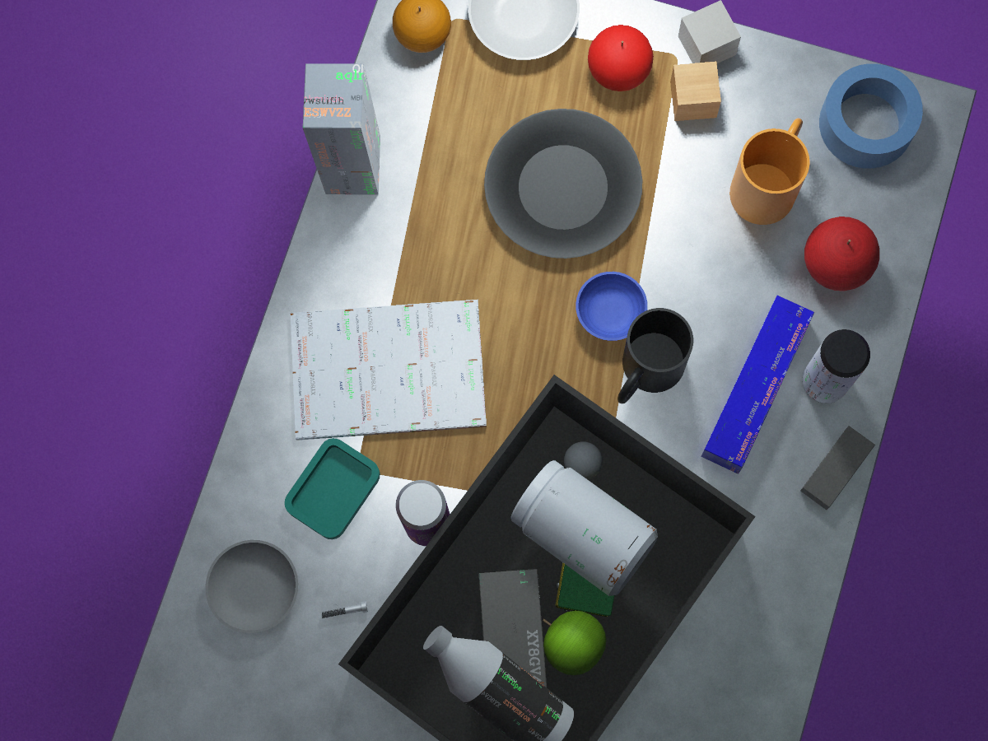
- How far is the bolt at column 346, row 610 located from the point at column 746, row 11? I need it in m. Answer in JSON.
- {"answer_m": 1.37}
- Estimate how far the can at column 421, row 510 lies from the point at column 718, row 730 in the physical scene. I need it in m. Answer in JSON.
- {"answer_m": 0.41}
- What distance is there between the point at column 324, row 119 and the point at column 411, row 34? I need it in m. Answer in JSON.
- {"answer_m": 0.24}
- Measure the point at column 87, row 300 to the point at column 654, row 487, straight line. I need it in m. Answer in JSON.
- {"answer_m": 1.16}
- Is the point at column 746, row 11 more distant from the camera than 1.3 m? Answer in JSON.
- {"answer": true}
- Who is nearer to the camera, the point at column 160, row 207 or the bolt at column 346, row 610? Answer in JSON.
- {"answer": "bolt at column 346, row 610"}
